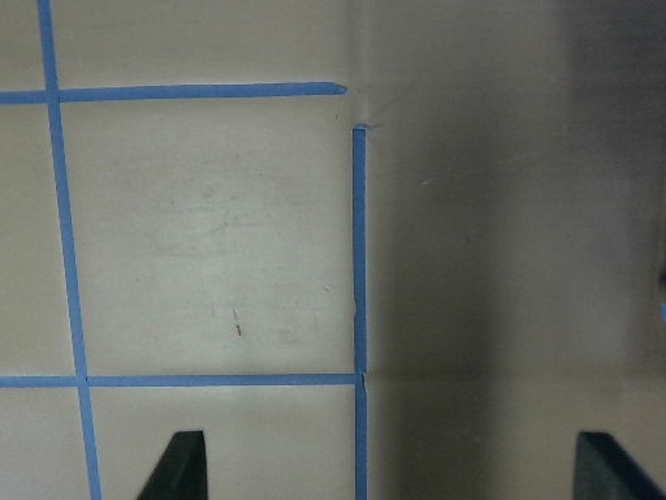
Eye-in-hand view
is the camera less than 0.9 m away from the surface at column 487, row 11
yes
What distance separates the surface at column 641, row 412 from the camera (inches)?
It's about 19.9 in away.
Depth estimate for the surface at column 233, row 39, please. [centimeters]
Roughly 45.9 cm from the viewpoint.
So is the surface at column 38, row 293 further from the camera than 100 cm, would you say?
no
